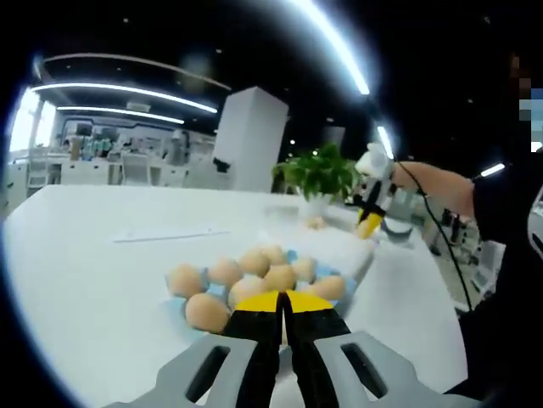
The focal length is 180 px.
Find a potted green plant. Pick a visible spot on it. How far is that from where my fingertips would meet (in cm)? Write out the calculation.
Where the fingertips would meet: at (275, 276), depth ~ 12.4 cm
Potted green plant: at (321, 174), depth ~ 73.2 cm
Ahead = object depth - fingertip depth = 73.2 - 12.4 = 60.8 cm
Right of the fingertips ~ 17.7 cm
Down from the fingertips ~ -18.6 cm
Straight-line distance = sqrt(ahead**2 + right**2 + down**2) = sqrt(60.8**2 + 17.7**2 + (-18.6)**2) = 66.0 cm
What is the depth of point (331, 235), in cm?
51.2
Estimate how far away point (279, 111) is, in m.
3.388
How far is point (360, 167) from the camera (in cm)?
39.4
